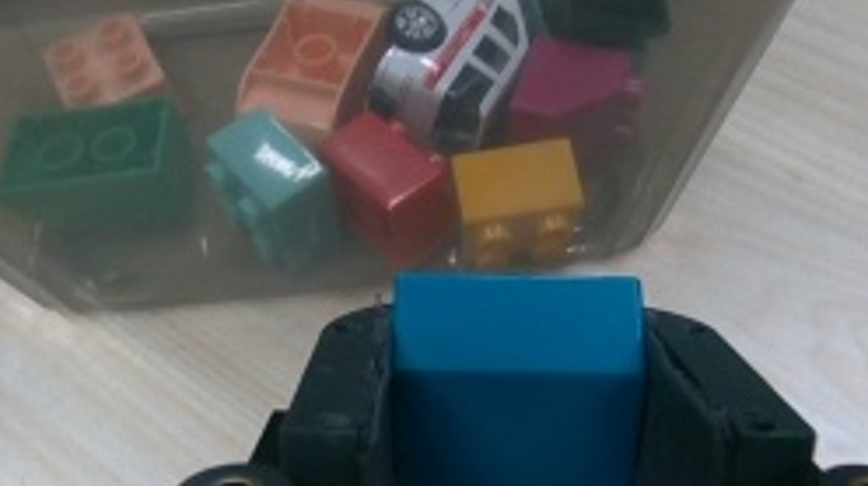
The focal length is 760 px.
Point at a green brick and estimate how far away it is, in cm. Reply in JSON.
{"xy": [96, 169], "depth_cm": 15.7}
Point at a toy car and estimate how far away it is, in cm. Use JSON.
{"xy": [456, 29], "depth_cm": 13.2}
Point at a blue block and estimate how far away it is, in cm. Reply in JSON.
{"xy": [516, 347], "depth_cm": 9.5}
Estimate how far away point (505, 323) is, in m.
0.10
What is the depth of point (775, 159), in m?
0.24
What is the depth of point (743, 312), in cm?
21.8
